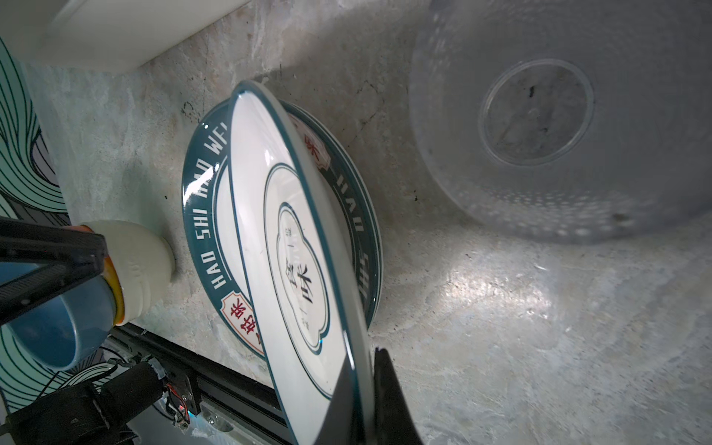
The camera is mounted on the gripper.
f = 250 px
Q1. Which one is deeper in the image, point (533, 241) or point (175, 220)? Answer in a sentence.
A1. In terms of distance to the camera, between point (175, 220) and point (533, 241) the larger belongs to point (175, 220).

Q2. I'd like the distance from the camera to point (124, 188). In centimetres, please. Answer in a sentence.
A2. The estimated depth of point (124, 188) from the camera is 34.8 cm.

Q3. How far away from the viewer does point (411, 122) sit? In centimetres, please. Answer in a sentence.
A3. Relative to the camera, point (411, 122) sits at a depth of 14.8 cm.

